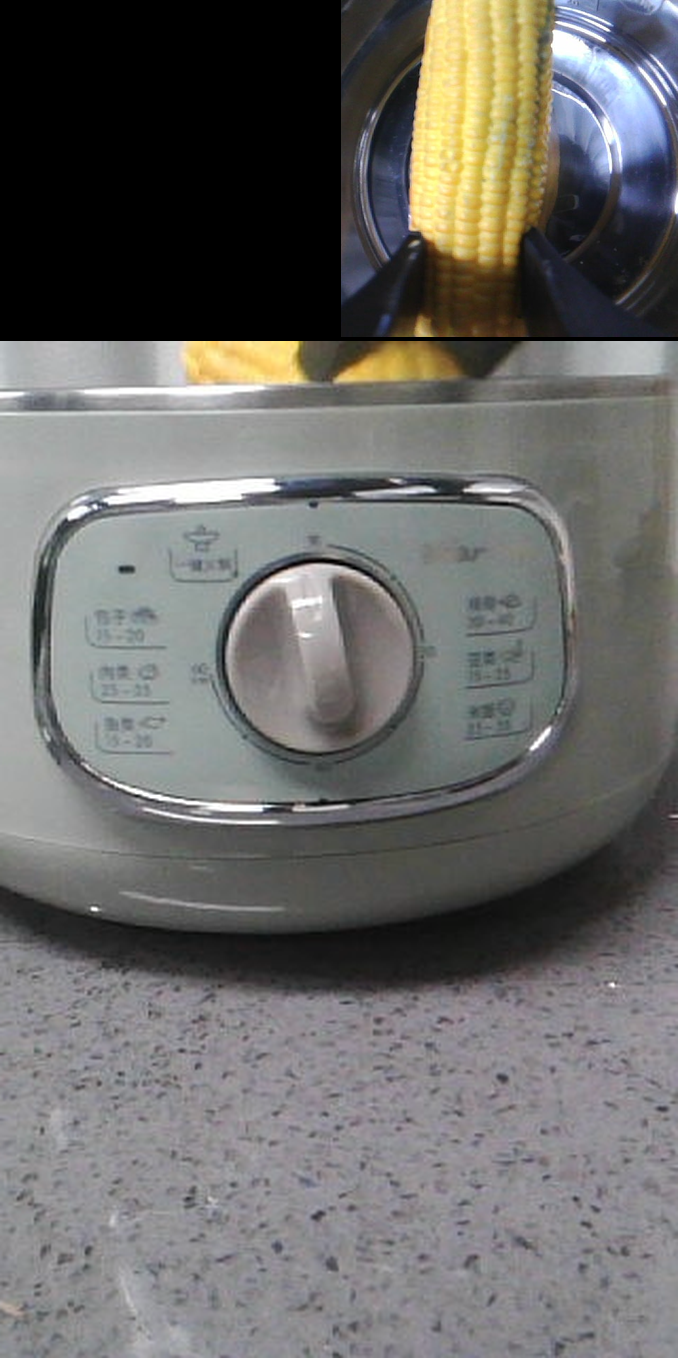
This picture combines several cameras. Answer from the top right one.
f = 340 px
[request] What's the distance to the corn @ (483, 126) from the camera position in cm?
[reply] Around 9.9cm
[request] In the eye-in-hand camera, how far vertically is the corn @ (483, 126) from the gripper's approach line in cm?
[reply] Up 4.6cm
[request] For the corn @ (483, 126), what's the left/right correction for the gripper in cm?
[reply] Right 0.4cm
